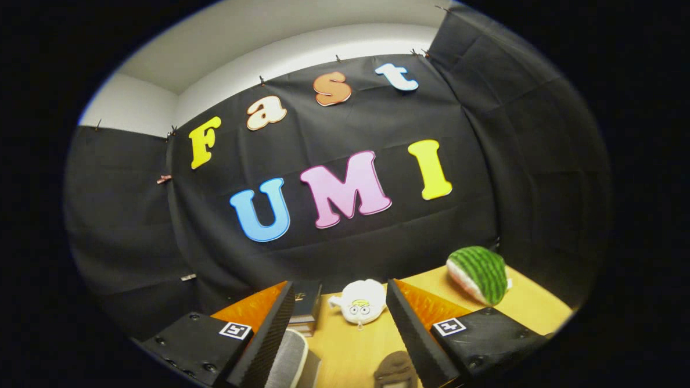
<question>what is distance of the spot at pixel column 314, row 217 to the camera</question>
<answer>~86.6 cm</answer>
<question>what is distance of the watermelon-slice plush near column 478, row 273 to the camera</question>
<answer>~36.2 cm</answer>
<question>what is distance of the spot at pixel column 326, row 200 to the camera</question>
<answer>~87.0 cm</answer>
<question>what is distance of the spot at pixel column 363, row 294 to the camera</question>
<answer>~48.7 cm</answer>
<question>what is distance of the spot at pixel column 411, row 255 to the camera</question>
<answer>~83.1 cm</answer>
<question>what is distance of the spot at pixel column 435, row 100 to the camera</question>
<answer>~88.4 cm</answer>
